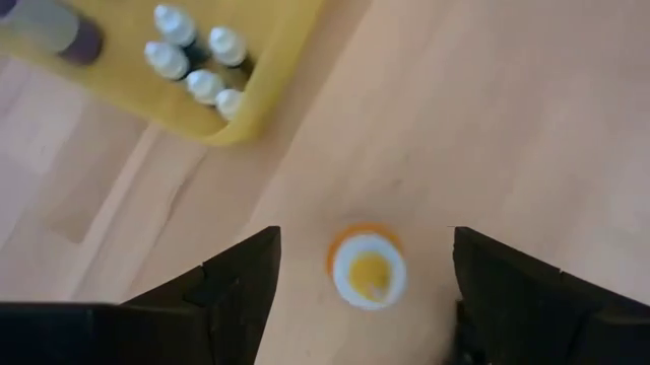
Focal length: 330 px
If the dark purple bottle at 44,19 tows the white cap at 226,42 behind it, which way is the pair heading in the image, left or right?
Left.
If the two objects switched spots, which would shift left in the camera's view, the dark purple bottle at 44,19 or the white cap at 226,42?
The white cap.
